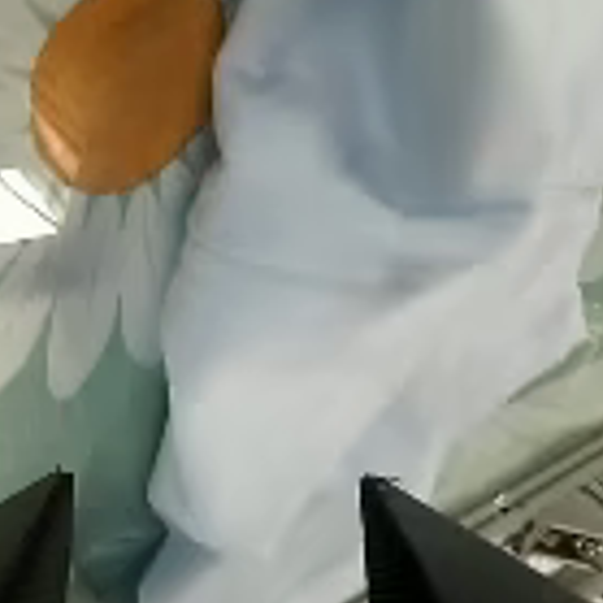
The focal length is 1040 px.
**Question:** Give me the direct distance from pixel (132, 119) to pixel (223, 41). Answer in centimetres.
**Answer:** 2.1 cm

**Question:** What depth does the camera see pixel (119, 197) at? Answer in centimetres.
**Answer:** 18.7 cm

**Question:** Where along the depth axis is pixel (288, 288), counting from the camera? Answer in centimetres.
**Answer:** 23.1 cm

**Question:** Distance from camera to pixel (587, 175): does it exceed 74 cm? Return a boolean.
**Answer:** false

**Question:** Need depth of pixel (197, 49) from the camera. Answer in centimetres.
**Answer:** 17.9 cm

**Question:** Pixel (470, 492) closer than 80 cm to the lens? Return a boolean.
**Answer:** true

